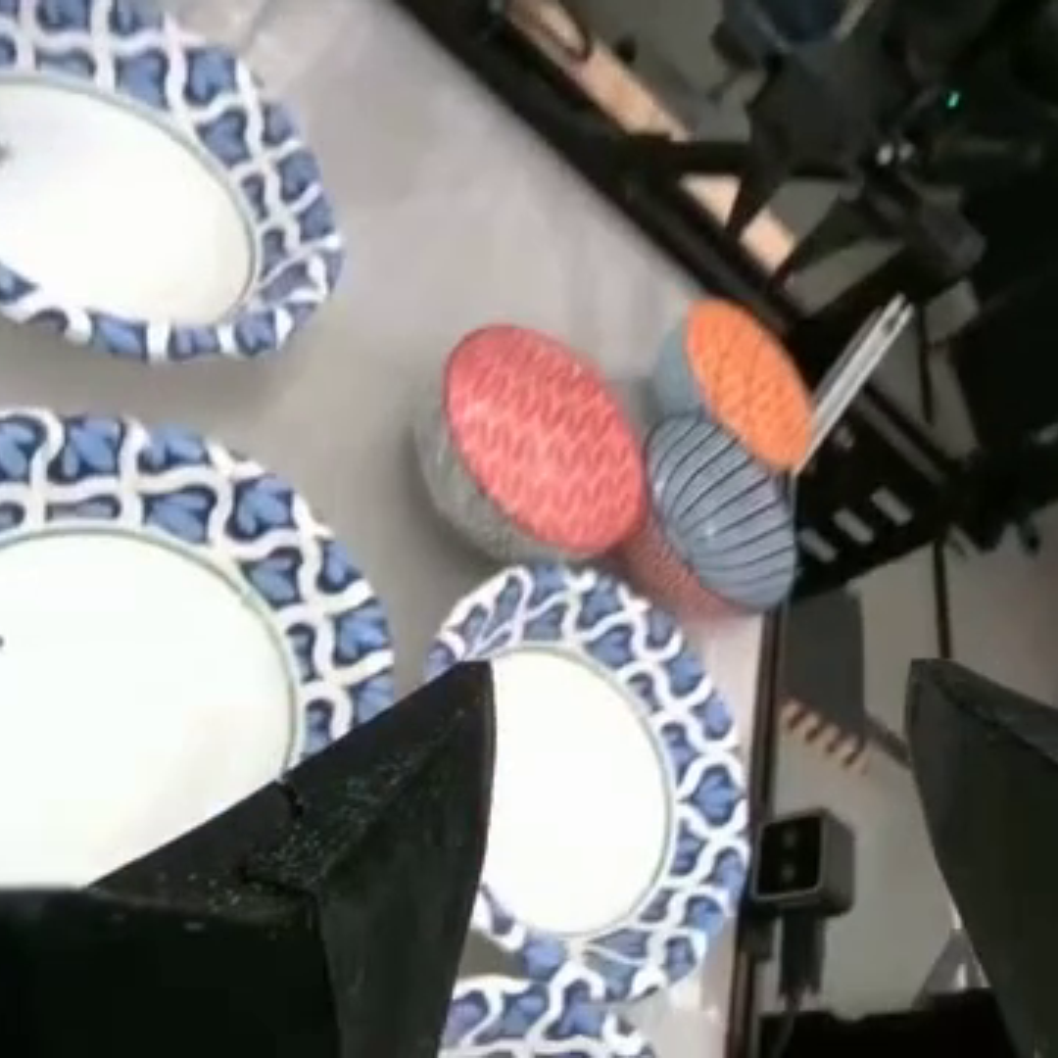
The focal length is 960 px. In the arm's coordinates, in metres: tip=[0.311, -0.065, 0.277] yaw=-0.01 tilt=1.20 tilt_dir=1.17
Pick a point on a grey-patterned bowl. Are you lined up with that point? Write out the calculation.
Grey-patterned bowl: at (524, 427)
Where the gripper would land, going straight down: left of the picture
Error right in the picture ≈ 0.109 m
Error up in the picture ≈ 0.270 m
Picture right, in the arm's axes = (cos(yaw), sin(yaw)) = (cos(-0.01), sin(-0.01)) = (1.000, -0.010)
Picture up, in the arm's axes = (-sin(yaw), cos(yaw)) = (0.010, 1.000)
Move = error right * picture right + error up * picture up = 0.109 * (1.000, -0.010) + 0.270 * (0.010, 1.000) = (0.112, 0.269) m
Target = tip + move = (0.311, -0.065) + (0.112, 0.269) = (0.423, 0.204) m
Length of the move = sqrt(0.112^2 + 0.269^2) = 0.291 m
Lined up (within 0.02 m)? 0.291 >= 0.02, so no
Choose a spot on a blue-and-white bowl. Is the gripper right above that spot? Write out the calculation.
Blue-and-white bowl: at (66, 145)
Where the gripper would land, going straight down: left of the picture
Error right in the picture ≈ -0.103 m, ignoring height (the point only appears right of the landing spot because of the viewpoint)
Error up in the picture ≈ 0.327 m
Picture right, in the arm's axes = (cos(yaw), sin(yaw)) = (cos(-0.01), sin(-0.01)) = (1.000, -0.010)
Picture up, in the arm's axes = (-sin(yaw), cos(yaw)) = (0.010, 1.000)
Move = error right * picture right + error up * picture up = -0.103 * (1.000, -0.010) + 0.327 * (0.010, 1.000) = (-0.100, 0.328) m
Target = tip + move = (0.311, -0.065) + (-0.100, 0.328) = (0.211, 0.263) m
Length of the move = sqrt((-0.100)^2 + 0.328^2) = 0.343 m
Lined up (within 0.02 m)? 0.343 >= 0.02, so no
